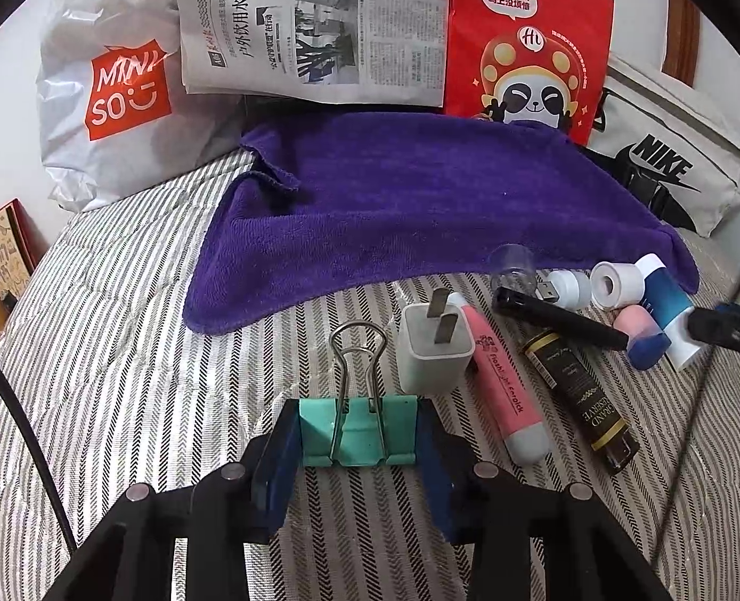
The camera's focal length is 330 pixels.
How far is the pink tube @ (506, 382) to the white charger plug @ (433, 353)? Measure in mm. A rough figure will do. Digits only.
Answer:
37
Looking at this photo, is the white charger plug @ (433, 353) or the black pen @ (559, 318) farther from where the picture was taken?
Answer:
black pen
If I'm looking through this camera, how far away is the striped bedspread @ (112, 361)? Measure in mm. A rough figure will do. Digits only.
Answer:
133
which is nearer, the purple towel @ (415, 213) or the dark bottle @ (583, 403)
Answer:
dark bottle
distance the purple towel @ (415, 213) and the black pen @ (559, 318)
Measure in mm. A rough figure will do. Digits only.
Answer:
89
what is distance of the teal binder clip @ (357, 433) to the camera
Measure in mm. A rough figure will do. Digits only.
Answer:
105
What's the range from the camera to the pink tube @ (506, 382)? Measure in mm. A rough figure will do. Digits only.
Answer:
123
